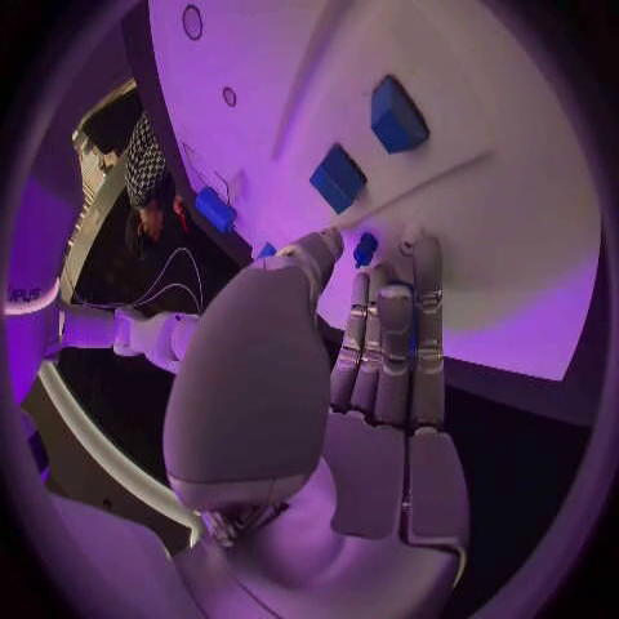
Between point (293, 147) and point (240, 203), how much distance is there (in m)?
0.135

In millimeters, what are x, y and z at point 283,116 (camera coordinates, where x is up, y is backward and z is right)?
(85, -73, -16)

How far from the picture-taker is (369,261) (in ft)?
0.378

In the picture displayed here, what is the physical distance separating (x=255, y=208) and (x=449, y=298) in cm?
20.6

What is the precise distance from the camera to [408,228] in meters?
0.084

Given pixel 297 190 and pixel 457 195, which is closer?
pixel 457 195

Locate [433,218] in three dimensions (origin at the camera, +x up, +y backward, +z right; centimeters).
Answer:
(3.8, -7.3, 6.4)

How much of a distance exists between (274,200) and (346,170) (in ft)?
0.326

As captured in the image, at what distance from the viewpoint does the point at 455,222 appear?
0.215 feet

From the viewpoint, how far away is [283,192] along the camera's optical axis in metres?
0.136

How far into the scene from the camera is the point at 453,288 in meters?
0.095

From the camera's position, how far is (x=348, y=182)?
0.076 meters

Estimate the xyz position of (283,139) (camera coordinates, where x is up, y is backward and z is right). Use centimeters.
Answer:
(8.8, -9.2, -1.8)

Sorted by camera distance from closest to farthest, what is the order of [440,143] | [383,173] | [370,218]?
[440,143] → [383,173] → [370,218]

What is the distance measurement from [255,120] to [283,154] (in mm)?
27

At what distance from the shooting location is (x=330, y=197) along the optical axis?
81mm

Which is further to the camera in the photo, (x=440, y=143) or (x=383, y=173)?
(x=383, y=173)

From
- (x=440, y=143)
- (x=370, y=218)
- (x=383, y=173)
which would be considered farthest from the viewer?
(x=370, y=218)

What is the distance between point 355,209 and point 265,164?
8.0 centimetres

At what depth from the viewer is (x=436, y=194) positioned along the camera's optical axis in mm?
64

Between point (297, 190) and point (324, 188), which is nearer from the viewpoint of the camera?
point (324, 188)

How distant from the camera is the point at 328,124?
0.068m

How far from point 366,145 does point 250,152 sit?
0.321ft
